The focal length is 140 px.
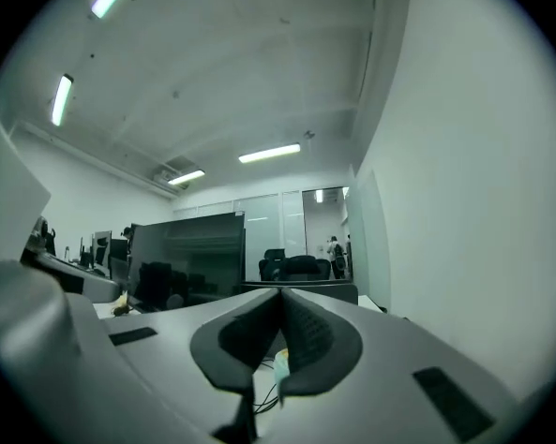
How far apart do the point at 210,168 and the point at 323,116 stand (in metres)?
4.05

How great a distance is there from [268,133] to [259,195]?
1.75m

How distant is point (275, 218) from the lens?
12.135 ft

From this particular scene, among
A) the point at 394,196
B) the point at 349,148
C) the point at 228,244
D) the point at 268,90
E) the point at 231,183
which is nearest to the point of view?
the point at 228,244

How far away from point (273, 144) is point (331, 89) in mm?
2122

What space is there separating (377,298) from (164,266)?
3.11m

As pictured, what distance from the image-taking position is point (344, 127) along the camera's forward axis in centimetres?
330.0

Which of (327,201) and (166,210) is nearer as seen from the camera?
(327,201)

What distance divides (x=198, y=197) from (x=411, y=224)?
18.451 feet

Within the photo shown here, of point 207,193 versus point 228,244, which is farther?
point 207,193

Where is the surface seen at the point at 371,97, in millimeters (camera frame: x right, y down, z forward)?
(1899, -2498, 1960)

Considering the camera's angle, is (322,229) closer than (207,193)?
Yes

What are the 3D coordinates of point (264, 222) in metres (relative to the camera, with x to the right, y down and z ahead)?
(-0.350, 0.014, 3.762)

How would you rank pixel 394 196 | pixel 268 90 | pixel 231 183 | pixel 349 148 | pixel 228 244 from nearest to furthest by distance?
pixel 228 244 < pixel 394 196 < pixel 268 90 < pixel 349 148 < pixel 231 183

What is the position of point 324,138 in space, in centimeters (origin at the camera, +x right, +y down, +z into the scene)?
(140.0, -250.0, 372.6)

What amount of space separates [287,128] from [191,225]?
12.600ft

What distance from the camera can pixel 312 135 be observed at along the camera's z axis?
245.7 cm

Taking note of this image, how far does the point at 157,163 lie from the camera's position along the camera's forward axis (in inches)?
152.71

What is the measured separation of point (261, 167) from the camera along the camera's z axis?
411.7 cm

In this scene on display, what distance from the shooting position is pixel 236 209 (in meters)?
4.09

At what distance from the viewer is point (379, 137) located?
1.73m

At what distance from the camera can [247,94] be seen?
7.506 feet

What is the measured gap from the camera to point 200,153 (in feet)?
13.13
